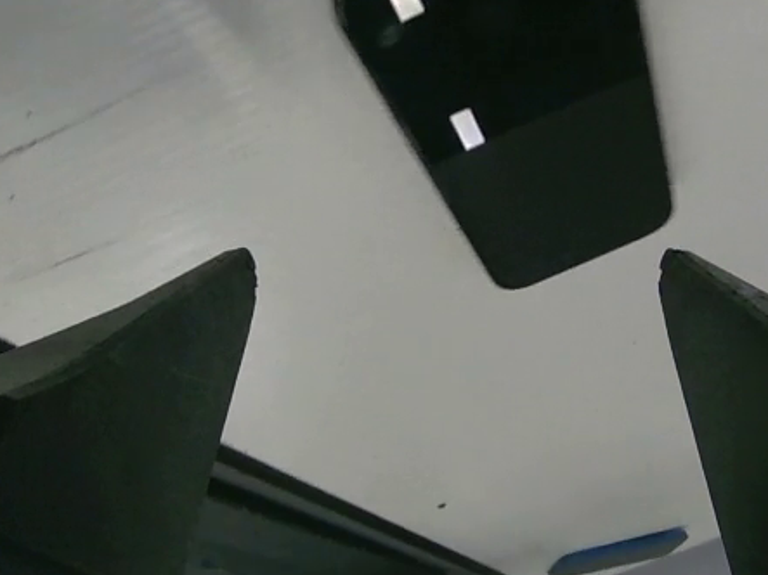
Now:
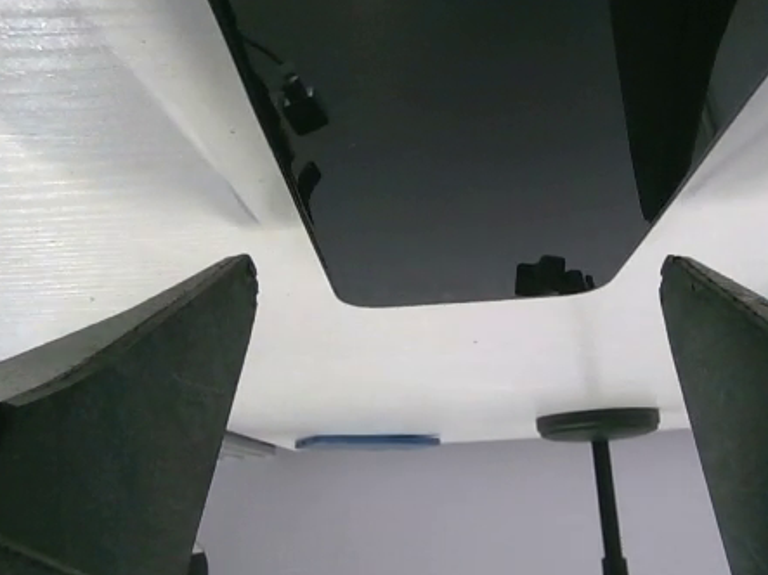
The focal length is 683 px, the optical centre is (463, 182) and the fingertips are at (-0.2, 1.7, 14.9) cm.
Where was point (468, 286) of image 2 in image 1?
[577, 245]
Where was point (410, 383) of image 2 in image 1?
[616, 435]
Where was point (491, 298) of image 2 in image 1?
[600, 252]
